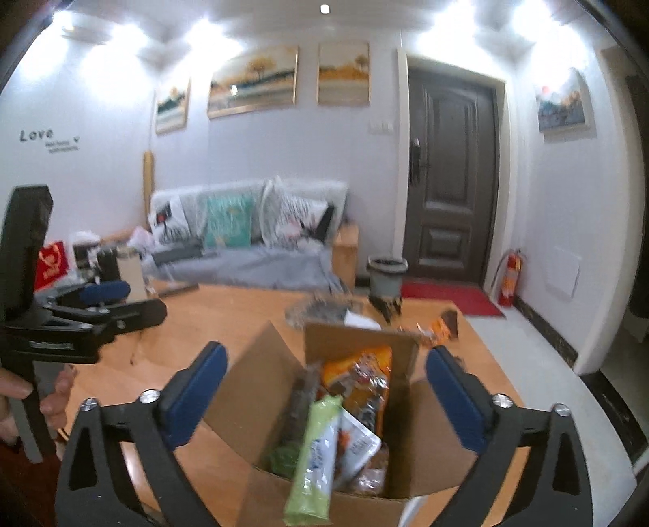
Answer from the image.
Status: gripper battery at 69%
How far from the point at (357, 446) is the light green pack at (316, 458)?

about 37 mm

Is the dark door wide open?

No, it's closed.

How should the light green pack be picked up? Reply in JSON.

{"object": "light green pack", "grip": "gentle pinch near the top end", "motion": "lift straight up out of the box", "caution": "avoid squeezing hard or snagging the flaps"}

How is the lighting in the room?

Bright, with glare from the ceiling lights.

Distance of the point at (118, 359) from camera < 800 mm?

yes

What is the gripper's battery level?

69%

